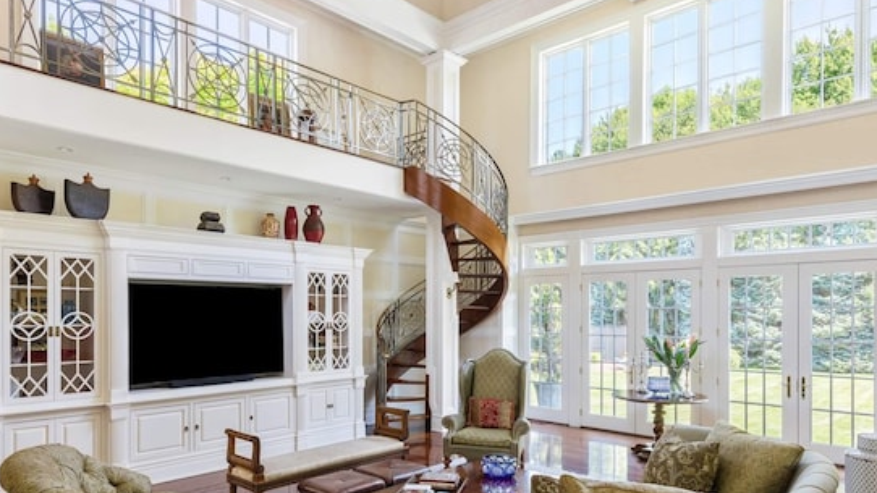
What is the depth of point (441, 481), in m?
3.600
